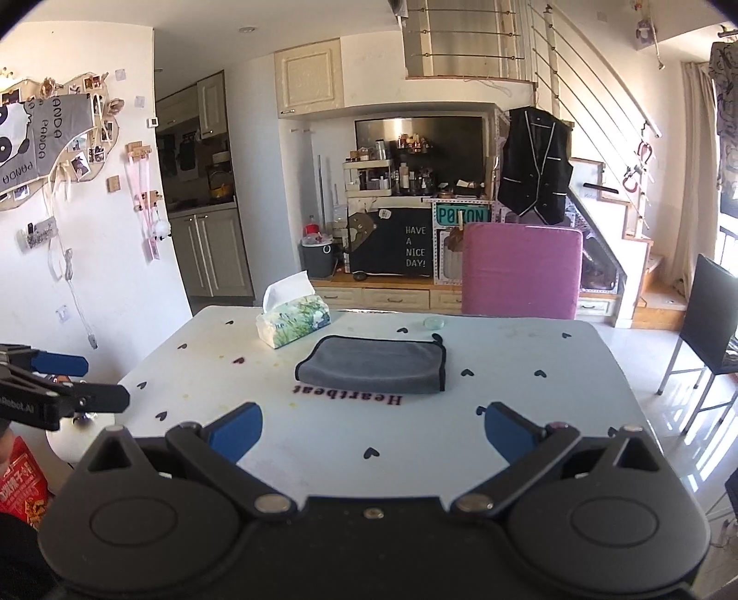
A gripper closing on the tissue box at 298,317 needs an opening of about 9.1 cm.
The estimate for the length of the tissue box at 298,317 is 18.5 cm.
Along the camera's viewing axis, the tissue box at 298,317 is 81.7 cm out.
